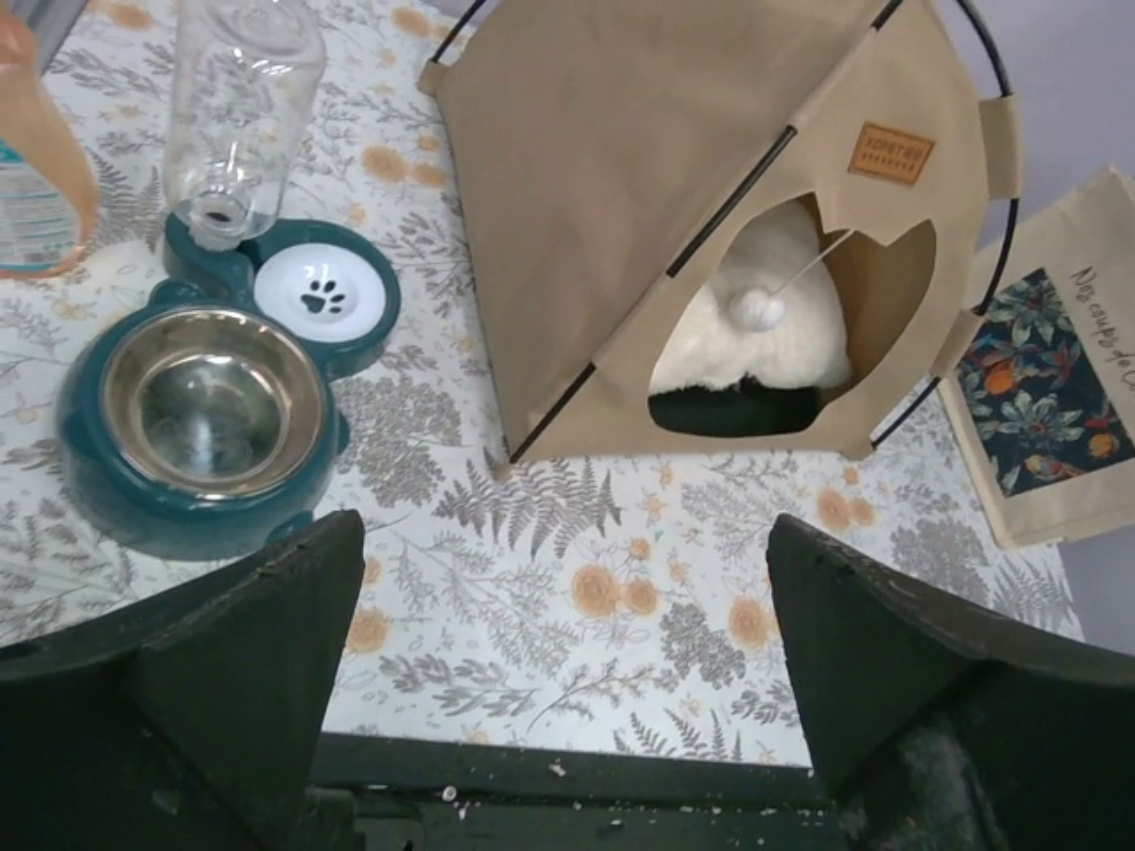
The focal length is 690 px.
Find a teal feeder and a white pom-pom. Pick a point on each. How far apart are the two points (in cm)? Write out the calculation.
Teal feeder: pixel (203, 426), depth ≈ 42.1 cm
White pom-pom: pixel (754, 311), depth ≈ 54.2 cm
Gap in the image plane ≈ 38.1 cm
Depth gap = 54.2 − 42.1 = 12.1 cm
Total distance = √(gap in the image plane² + depth gap²) = √(38.1² + 12.1²) = 40.0 cm
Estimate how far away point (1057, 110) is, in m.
0.81
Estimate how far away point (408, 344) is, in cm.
54.6
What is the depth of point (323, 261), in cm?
51.4
